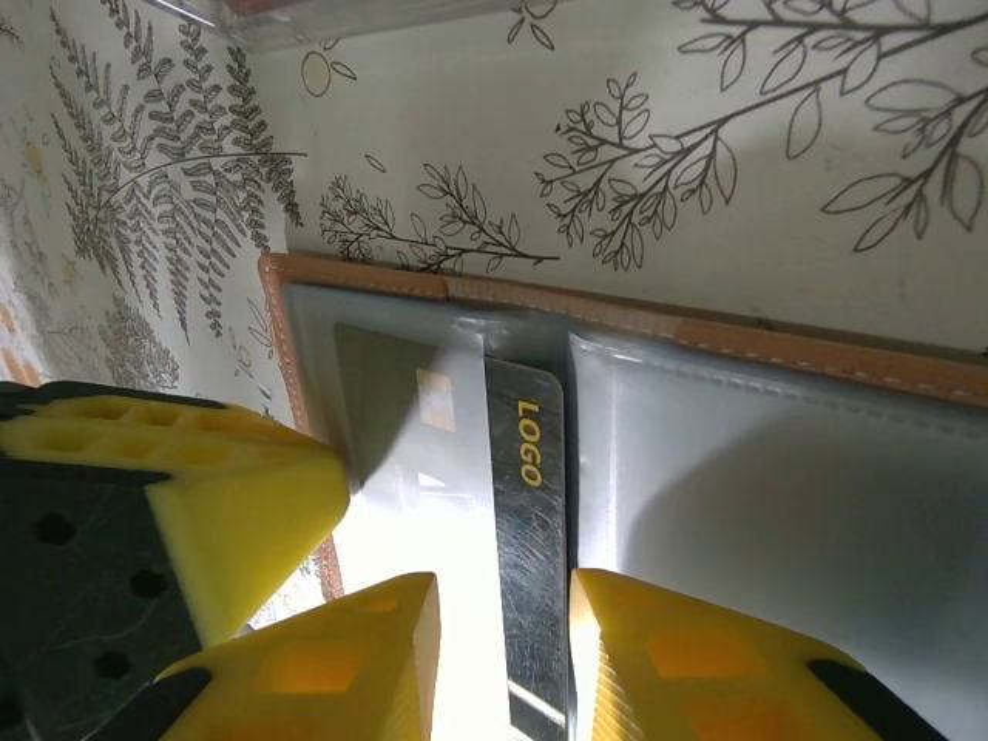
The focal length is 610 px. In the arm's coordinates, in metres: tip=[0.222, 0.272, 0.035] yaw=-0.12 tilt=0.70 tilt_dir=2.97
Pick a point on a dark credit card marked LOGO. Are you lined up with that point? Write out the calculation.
Dark credit card marked LOGO: pixel (528, 494)
Spot straight below the gripper: (568, 543)
Error right in the image ≈ -0.009 m
Error up in the image ≈ 0.007 m
Image right, in the arm's axes = (cos(yaw), sin(yaw)) = (cos(-0.12), sin(-0.12)) = (0.993, -0.120)
Image up, in the arm's axes = (-sin(yaw), cos(yaw)) = (0.120, 0.993)
Move = error right × image right + error up × image up = -0.009 × (0.993, -0.120) + 0.007 × (0.120, 0.993) = (-0.008, 0.008) m
Target = tip + move = (0.222, 0.272) + (-0.008, 0.008) = (0.214, 0.280) m
Distance to move = √((-0.008)² + 0.008²) = 0.011 m
Lined up (within 0.02 m)? 0.011 < 0.02, so yes
